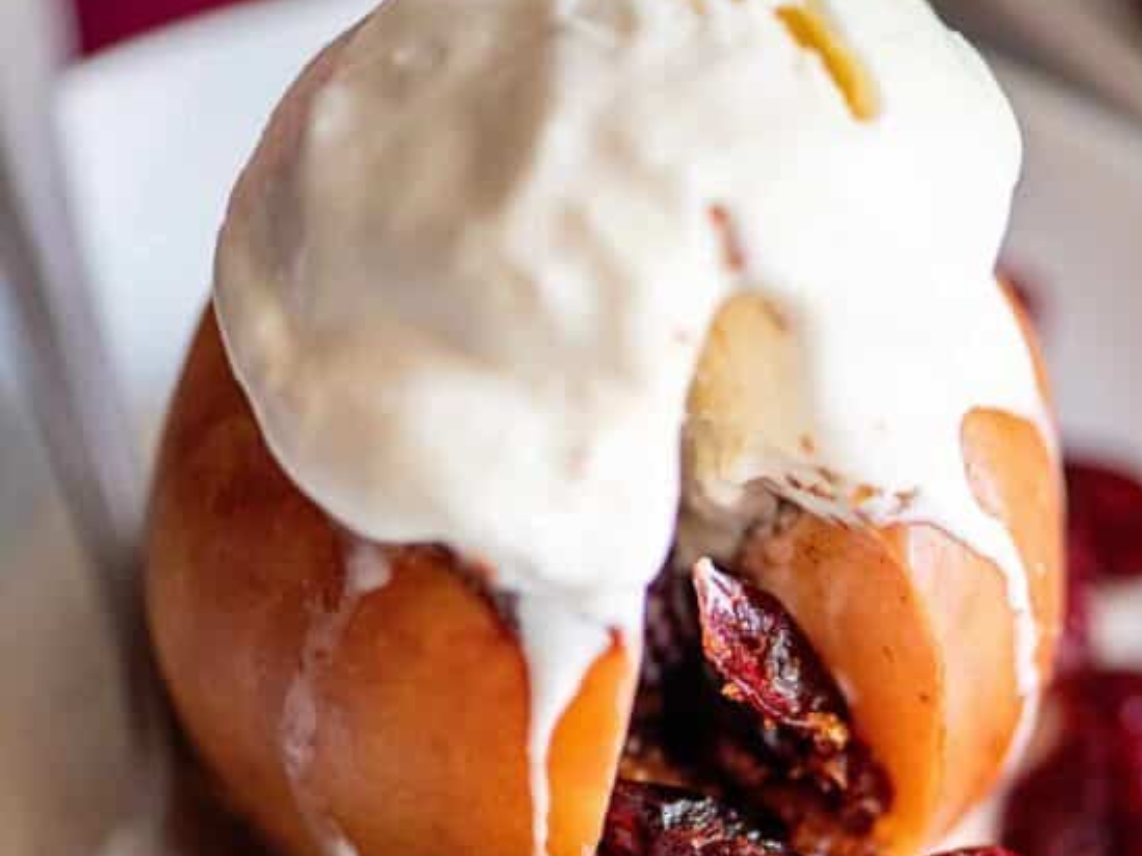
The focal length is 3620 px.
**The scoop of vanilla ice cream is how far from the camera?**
284 millimeters

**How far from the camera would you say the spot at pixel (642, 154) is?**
284 millimeters

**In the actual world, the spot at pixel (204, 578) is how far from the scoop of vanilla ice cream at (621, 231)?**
54 millimeters

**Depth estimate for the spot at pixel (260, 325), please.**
295 millimeters

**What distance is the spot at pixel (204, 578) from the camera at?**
314 millimeters

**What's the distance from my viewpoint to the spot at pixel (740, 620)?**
311 millimeters

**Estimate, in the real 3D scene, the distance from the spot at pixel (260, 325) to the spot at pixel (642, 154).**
35 millimeters

